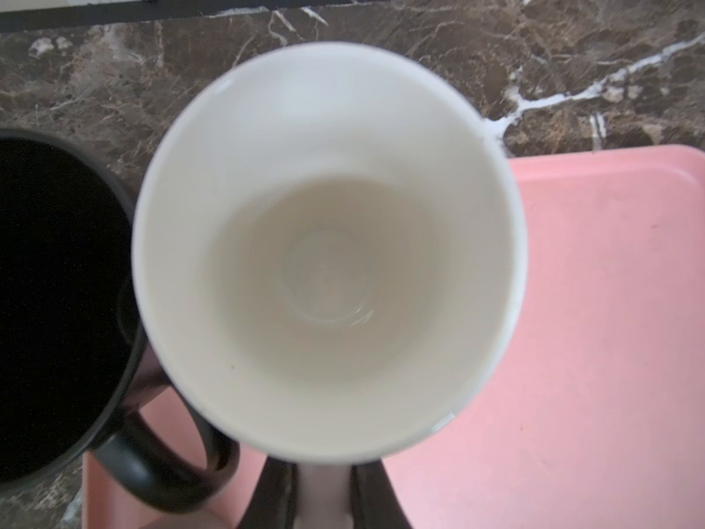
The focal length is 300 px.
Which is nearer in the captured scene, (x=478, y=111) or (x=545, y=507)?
(x=545, y=507)

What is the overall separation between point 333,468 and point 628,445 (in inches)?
7.89

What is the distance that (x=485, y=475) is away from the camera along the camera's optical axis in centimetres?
17.2

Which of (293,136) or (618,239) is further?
(618,239)

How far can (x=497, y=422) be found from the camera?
0.176 metres

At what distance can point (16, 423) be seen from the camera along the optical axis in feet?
0.267

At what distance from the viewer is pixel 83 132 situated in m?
0.174

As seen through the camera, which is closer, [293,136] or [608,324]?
[293,136]

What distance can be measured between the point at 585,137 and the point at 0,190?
0.966ft

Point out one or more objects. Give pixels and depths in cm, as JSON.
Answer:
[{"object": "upright black mug", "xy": [5, 311], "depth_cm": 9.8}]

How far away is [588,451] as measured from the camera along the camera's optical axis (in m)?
0.180

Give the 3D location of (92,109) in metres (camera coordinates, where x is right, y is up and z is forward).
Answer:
(-0.172, 0.096, 0.177)

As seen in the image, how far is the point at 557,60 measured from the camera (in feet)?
0.703

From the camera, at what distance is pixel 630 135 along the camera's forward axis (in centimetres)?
21.2

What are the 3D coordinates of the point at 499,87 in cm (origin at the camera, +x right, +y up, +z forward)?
(9.5, 10.9, 20.7)

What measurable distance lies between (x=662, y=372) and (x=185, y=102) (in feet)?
1.071

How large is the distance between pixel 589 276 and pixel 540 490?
117 millimetres

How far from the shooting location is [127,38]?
18.6 centimetres
